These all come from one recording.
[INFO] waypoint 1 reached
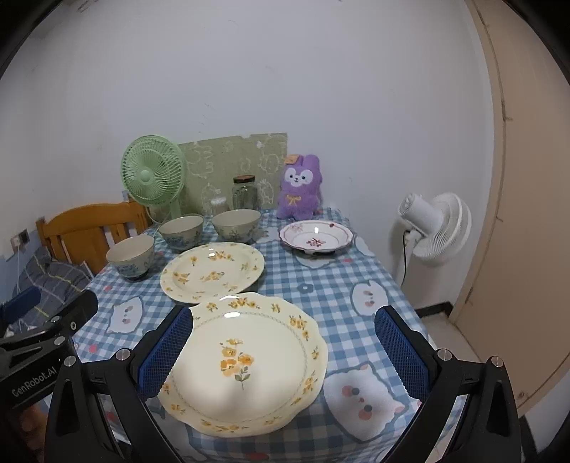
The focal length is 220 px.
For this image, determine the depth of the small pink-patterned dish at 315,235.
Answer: 56.8 centimeters
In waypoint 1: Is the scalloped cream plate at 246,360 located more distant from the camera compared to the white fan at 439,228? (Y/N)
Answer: N
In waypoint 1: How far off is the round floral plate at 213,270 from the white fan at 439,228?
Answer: 71.4 centimeters
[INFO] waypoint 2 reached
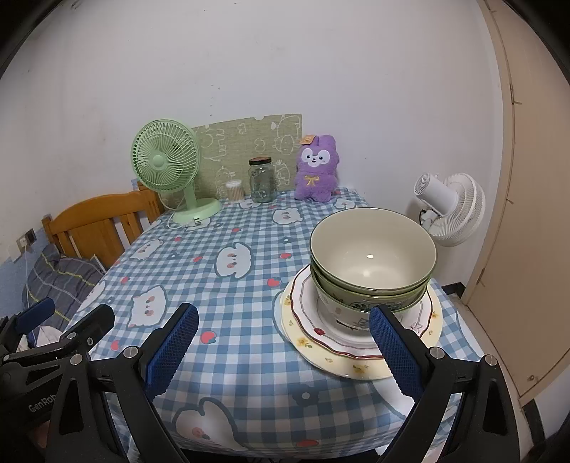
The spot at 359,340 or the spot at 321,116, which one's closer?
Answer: the spot at 359,340
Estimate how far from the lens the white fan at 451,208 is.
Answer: 59.0 centimeters
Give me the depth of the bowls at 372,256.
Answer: 24.5 centimeters
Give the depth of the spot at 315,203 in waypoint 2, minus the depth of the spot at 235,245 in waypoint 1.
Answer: 18.1 centimeters
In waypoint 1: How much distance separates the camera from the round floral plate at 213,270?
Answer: 43.8 centimeters
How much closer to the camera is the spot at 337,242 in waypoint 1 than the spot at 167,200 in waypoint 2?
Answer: 23.5 centimeters
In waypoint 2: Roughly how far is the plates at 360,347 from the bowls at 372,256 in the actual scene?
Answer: 10.7 centimeters
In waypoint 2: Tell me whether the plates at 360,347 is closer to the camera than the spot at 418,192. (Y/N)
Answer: Y
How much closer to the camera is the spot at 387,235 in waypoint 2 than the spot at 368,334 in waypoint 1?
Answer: 4.3 centimeters
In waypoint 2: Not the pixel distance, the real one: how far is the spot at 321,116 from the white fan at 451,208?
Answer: 54.8 centimeters
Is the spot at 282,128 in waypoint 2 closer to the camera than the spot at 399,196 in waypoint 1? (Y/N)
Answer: Y
